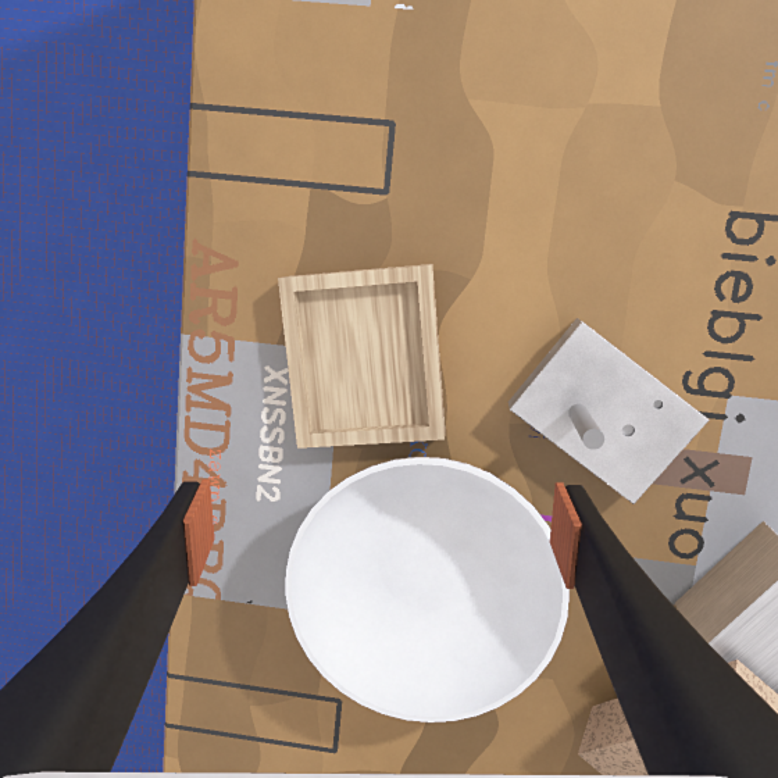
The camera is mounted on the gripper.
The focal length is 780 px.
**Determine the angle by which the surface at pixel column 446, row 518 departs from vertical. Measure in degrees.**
88

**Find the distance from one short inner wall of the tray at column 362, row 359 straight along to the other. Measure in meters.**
0.074

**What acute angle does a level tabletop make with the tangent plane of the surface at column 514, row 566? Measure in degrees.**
35

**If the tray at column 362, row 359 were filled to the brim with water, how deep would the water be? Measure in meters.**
0.008

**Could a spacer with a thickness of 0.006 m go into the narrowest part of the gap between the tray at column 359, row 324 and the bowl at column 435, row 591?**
yes

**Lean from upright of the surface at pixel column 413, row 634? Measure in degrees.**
59

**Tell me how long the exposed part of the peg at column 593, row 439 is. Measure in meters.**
0.051

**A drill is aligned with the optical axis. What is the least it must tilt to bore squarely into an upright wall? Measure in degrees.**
77

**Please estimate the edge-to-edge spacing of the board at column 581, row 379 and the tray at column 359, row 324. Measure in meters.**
0.034

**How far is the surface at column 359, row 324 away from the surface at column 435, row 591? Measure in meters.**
0.153

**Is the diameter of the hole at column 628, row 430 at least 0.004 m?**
yes

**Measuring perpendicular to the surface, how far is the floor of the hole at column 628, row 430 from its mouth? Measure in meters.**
0.003

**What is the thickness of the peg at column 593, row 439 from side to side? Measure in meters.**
0.009

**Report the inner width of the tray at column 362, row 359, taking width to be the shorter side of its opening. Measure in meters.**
0.063

